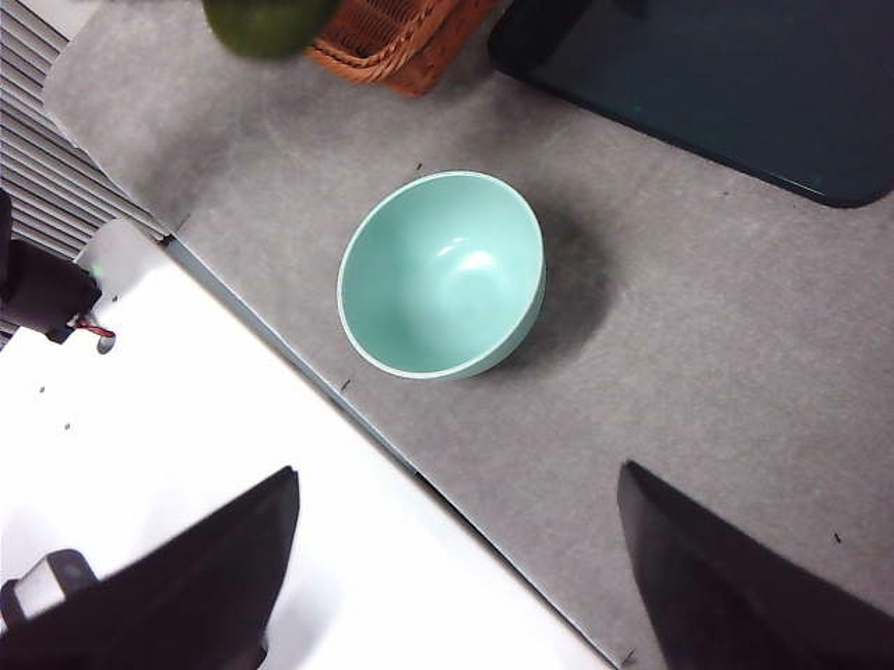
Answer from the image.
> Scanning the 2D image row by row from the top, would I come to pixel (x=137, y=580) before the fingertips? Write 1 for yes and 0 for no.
0
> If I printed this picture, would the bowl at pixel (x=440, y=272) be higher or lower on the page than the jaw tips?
higher
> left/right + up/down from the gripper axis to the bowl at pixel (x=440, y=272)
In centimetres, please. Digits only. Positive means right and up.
[-1.1, -3.4]
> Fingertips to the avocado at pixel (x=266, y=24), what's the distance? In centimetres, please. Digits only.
18.9
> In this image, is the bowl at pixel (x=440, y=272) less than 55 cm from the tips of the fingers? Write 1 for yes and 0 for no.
1
